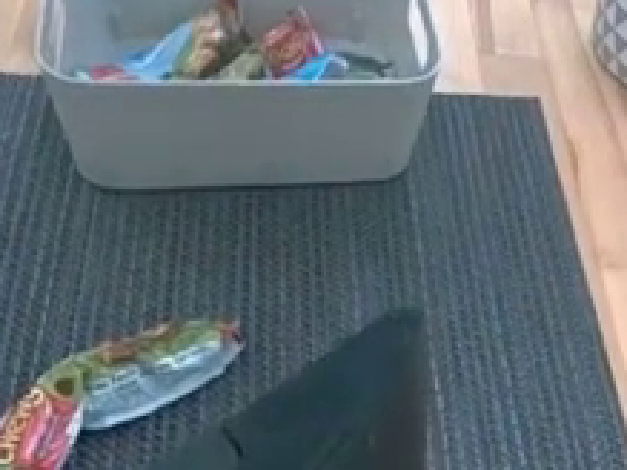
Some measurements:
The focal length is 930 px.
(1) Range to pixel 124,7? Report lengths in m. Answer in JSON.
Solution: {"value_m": 0.580}
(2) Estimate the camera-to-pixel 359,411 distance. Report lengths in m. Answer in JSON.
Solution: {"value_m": 0.081}
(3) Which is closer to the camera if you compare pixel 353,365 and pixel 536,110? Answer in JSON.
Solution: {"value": "pixel 353,365"}
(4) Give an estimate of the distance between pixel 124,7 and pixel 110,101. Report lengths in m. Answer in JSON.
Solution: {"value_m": 0.130}
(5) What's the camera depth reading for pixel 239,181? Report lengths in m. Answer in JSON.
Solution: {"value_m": 0.527}
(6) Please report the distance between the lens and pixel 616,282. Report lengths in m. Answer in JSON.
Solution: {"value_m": 0.497}
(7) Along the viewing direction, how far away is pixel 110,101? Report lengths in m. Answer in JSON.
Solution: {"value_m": 0.471}
